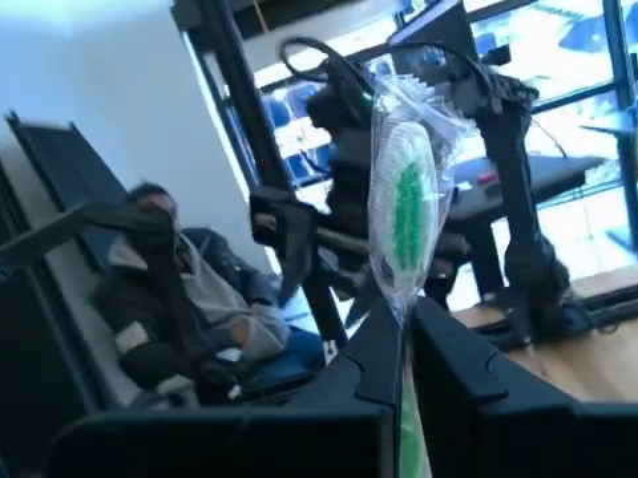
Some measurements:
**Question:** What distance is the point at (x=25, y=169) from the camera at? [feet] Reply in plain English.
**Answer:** The point at (x=25, y=169) sits about 8.0 feet away.

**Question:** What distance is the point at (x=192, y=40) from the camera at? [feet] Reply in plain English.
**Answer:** The point at (x=192, y=40) sits about 11.0 feet away.

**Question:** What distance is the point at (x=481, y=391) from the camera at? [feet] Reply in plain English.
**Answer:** The point at (x=481, y=391) sits about 0.2 feet away.

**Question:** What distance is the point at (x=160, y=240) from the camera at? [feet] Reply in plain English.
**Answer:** The point at (x=160, y=240) sits about 2.4 feet away.

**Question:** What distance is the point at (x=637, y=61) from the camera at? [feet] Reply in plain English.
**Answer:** The point at (x=637, y=61) sits about 9.9 feet away.

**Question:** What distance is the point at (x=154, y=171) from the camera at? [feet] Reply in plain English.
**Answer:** The point at (x=154, y=171) sits about 10.8 feet away.

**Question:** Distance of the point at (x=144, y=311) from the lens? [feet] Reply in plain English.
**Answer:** 4.6 feet.

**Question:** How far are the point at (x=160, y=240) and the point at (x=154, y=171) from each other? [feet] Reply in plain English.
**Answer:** 9.0 feet

